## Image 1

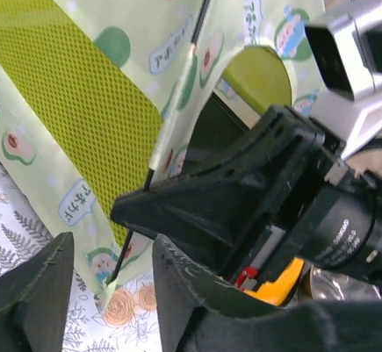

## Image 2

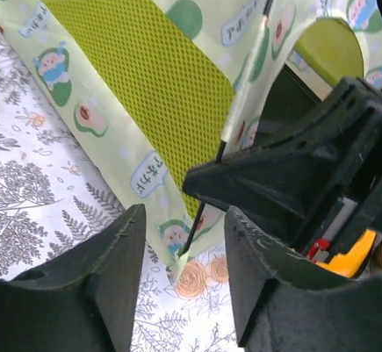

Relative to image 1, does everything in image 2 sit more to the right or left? right
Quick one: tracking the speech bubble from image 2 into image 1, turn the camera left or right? left
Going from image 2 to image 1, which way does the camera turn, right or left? right
